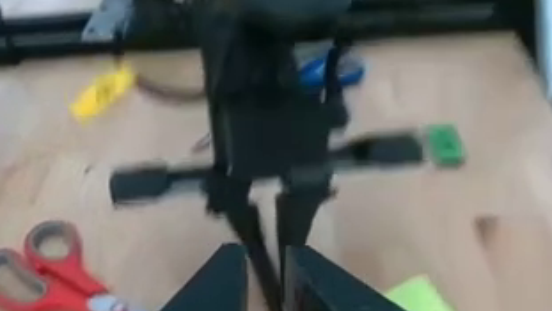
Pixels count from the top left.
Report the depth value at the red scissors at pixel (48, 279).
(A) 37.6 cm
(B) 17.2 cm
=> (A) 37.6 cm
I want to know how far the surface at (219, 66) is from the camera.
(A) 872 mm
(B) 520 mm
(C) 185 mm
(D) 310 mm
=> (D) 310 mm
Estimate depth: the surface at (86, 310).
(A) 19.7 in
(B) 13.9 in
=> (B) 13.9 in
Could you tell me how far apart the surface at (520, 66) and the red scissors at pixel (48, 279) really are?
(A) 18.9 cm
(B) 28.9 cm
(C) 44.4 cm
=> (C) 44.4 cm
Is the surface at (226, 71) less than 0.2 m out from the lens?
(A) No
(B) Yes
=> (A) No
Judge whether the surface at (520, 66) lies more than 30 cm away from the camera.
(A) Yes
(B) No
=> (A) Yes
